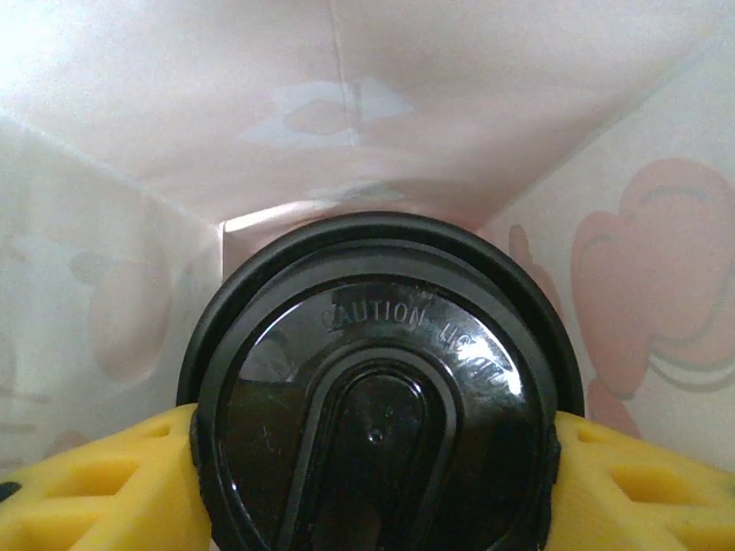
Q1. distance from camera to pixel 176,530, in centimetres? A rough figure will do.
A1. About 8 cm.

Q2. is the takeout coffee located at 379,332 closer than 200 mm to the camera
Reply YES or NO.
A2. YES.

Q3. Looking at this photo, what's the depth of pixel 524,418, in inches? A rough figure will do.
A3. About 3 in.

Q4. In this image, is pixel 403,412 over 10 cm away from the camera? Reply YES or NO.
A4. NO.

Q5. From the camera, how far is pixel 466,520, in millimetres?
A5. About 80 mm.

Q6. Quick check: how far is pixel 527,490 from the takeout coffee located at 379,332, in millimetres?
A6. About 40 mm.

